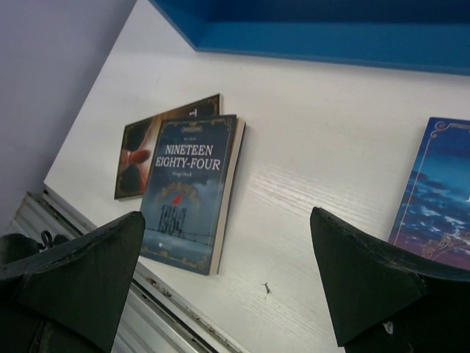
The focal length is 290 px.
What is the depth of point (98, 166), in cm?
55.0
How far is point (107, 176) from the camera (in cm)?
52.7
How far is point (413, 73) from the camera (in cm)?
32.1
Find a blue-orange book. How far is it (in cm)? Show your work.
Position in the image: (186, 195)
Edges: (174, 266), (201, 117)
Apparent size = √((201 − 174)² + (266 − 117)²) = 151 px
True size ≈ 20.3 cm
Distance from the camera = focal length × true size ÷ apparent size = 290 × 20.3 ÷ 151 = 39.0 cm
